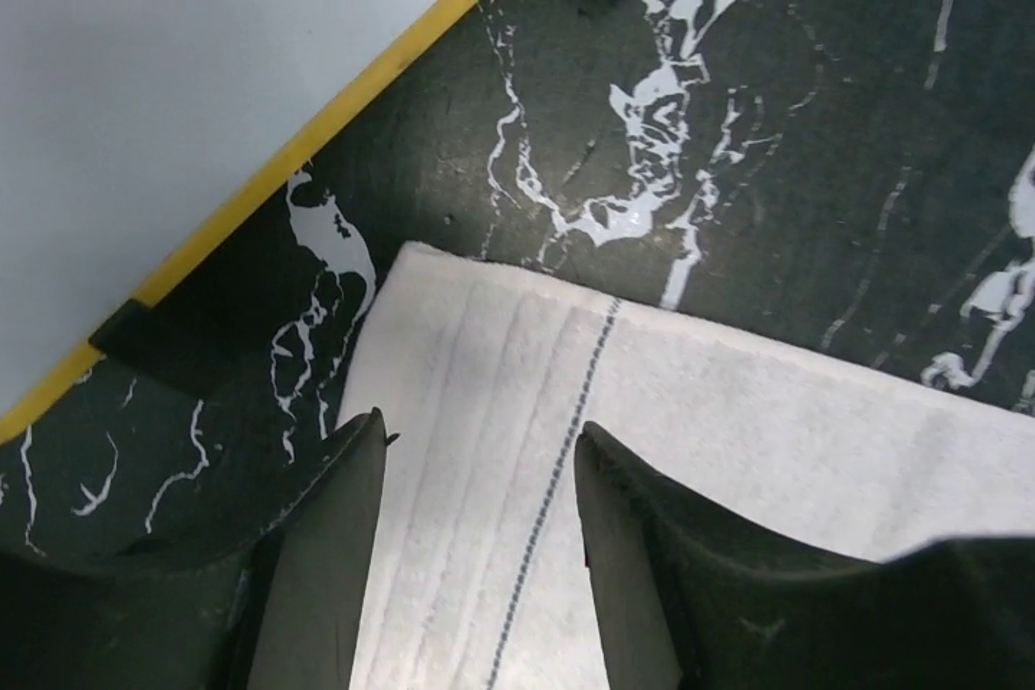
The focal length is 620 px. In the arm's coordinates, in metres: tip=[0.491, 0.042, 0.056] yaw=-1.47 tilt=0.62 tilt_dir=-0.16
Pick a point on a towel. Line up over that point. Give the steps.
Towel: pixel (874, 466)
Spot straight below the gripper: (456, 379)
Gap right in the picture ≈ 0.149 m
Gap up in the picture ≈ -0.042 m
Picture right, in the arm's axes = (cos(yaw), sin(yaw)) = (cos(-1.47), sin(-1.47)) = (0.101, -0.995)
Picture up, in the arm's axes = (-sin(yaw), cos(yaw)) = (0.995, 0.101)
Move = gap right · picture right + gap up · picture up = 0.149 · (0.101, -0.995) + (-0.042) · (0.995, 0.101) = (-0.027, -0.152) m
Goal = tip + move = (0.491, 0.042) + (-0.027, -0.152) = (0.464, -0.110) m
Distance to move = √((-0.027)² + (-0.152)²) = 0.154 m
Lined up before moving (within 0.02 m)? 0.154 ≥ 0.02, so no
